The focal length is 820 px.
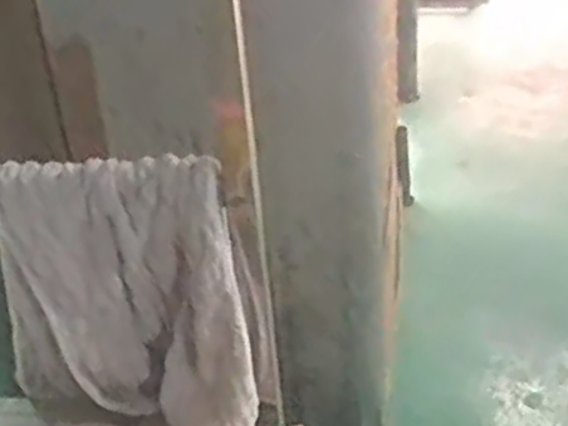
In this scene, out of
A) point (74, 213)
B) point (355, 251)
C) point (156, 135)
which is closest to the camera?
point (74, 213)

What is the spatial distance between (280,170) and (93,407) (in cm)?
64.6

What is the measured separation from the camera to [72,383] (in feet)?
3.686

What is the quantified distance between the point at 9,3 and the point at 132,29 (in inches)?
9.21

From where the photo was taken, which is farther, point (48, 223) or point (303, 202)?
point (303, 202)

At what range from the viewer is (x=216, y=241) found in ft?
3.067

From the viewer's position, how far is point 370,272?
1824 mm

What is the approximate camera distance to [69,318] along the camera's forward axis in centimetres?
101.2

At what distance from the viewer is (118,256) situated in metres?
0.979

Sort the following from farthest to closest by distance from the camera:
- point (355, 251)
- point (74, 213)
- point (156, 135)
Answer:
1. point (355, 251)
2. point (156, 135)
3. point (74, 213)

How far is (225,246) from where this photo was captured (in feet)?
3.089

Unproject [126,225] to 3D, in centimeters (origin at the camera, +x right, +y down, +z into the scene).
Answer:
(-18.4, 1.5, 95.8)

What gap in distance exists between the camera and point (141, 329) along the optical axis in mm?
1038

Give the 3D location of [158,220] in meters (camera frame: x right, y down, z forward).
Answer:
(-0.146, 0.009, 0.964)

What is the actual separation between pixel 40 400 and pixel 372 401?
35.82 inches

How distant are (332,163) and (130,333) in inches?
28.46

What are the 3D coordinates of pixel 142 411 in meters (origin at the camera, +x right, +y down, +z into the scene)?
(-0.188, 0.264, 1.084)

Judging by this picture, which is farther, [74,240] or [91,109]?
[91,109]

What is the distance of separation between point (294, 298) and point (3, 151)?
659 mm

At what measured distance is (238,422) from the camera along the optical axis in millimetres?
986

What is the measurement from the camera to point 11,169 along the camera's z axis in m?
0.969

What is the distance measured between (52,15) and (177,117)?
0.293 meters

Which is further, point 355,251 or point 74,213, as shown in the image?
point 355,251
